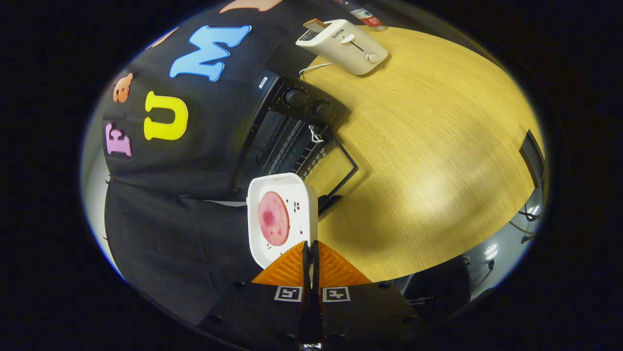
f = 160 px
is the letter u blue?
no, the u is yellow.
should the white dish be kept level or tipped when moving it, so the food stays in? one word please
level
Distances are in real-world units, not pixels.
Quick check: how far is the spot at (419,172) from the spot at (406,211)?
Looks like 2.9 inches.
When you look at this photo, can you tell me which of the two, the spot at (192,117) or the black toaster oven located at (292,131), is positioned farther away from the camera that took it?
Looks like the spot at (192,117).
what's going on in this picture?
a fisheye view from a gripper with orange fingers shows a white dish with a round pink slice in it, near a wooden table with a toaster, a black oven-like appliance and colorful letters on dark cloth.
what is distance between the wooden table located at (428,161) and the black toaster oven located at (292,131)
Best guess: 11.6 inches.
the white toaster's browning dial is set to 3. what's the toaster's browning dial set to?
it's set to 3.
